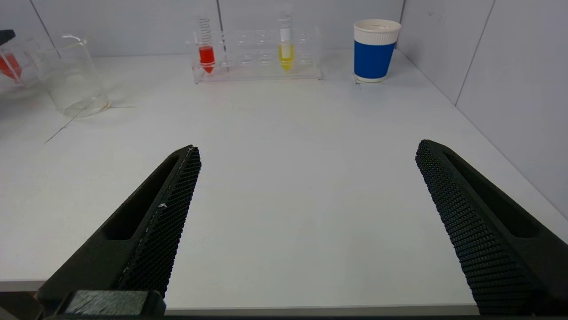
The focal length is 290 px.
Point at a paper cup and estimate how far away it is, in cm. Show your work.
Position in the image: (371, 42)
Edges: (377, 19), (377, 81)
Apparent span = 81 − 19 = 62 px
True span ≈ 10.9 cm
Distance = focal length × true span ÷ apparent span = 290 × 10.9 ÷ 62 = 51.0 cm
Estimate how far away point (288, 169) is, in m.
0.338
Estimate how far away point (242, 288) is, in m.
0.226
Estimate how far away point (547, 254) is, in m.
0.070
